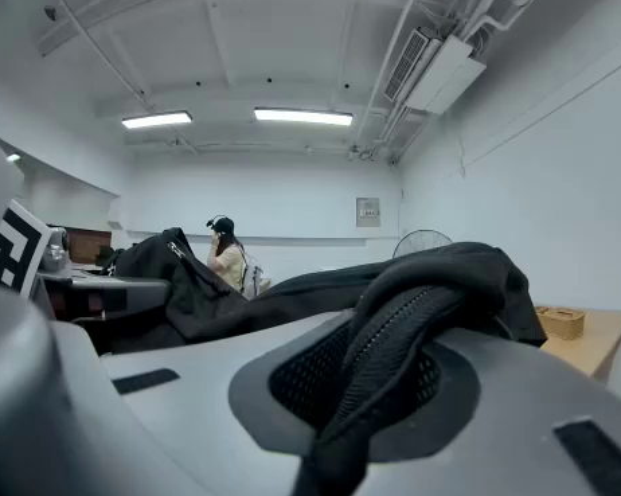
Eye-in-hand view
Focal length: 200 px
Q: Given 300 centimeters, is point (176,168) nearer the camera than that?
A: No
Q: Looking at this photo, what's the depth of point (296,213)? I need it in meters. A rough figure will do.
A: The camera is 3.80 meters from point (296,213).
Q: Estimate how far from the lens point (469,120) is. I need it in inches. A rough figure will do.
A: 60 inches, roughly.
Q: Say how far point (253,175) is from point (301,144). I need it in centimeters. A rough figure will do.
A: Close to 114 centimeters.
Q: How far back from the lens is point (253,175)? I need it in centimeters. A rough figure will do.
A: Looks like 383 centimeters.
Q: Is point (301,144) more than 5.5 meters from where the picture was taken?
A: No
